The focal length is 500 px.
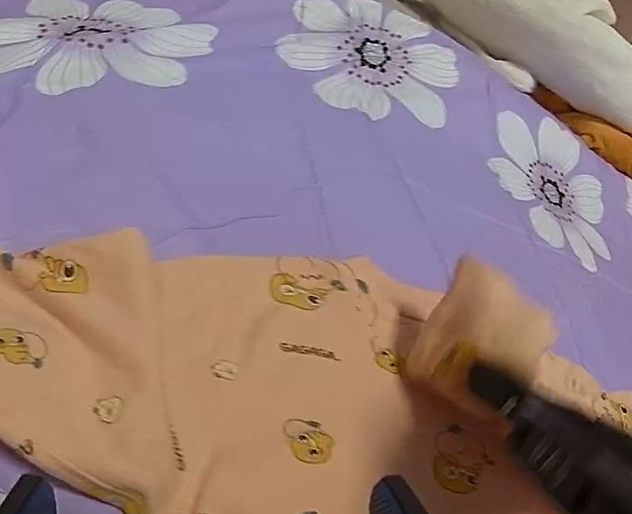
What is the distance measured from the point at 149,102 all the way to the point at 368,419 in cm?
28.5

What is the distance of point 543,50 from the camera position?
66.4 centimetres

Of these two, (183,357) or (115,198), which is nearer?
(183,357)

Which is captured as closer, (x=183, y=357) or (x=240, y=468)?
(x=240, y=468)

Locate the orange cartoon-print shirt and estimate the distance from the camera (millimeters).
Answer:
(233, 440), 203 millimeters

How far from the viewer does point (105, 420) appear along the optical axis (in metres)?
0.168

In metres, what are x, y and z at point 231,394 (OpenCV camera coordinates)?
(-0.038, 0.062, 0.218)

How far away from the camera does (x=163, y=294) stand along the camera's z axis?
0.794 ft

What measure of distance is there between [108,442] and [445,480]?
173 millimetres

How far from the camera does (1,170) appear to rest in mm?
254

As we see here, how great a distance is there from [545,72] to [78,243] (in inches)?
28.91

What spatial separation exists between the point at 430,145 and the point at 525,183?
16.4cm

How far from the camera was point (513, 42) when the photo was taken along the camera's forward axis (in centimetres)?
69.2

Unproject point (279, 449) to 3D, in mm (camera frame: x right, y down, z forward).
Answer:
(-15, 85, 210)

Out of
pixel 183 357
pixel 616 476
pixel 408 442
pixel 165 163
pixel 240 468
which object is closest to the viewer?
pixel 616 476

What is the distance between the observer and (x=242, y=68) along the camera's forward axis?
1.547 feet

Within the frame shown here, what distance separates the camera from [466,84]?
23.94 inches

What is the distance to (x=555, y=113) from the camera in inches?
29.38
